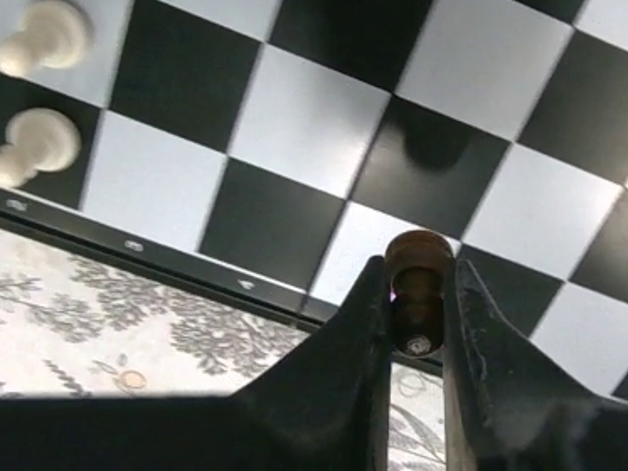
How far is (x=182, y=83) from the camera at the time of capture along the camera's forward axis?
0.590ft

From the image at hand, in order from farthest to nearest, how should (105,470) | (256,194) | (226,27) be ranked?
(256,194), (226,27), (105,470)

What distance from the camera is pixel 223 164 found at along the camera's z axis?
190mm

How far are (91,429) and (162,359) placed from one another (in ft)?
0.713

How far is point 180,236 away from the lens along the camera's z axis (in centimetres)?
20.3

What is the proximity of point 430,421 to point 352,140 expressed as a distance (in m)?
0.113

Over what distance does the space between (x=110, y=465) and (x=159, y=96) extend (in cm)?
15.7

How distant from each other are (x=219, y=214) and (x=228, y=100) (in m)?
0.033

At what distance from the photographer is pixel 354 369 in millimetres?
90

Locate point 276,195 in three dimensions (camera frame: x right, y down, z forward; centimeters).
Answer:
(-0.9, -1.0, 19.2)

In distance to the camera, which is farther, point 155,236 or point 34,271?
point 34,271

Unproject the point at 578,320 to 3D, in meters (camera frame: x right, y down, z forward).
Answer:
(0.075, 0.024, 0.199)

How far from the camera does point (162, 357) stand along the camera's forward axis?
9.72 inches

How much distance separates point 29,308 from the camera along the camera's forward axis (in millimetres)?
244

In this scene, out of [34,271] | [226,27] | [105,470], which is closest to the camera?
[105,470]

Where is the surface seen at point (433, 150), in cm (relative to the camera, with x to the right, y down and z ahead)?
(3.0, -2.1, 17.9)

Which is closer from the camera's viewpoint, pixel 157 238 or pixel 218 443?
pixel 218 443

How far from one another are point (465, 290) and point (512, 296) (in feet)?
0.269

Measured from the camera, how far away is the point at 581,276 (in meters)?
0.191

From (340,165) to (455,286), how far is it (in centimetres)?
6.9

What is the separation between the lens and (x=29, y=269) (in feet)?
0.776

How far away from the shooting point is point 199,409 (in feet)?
0.117
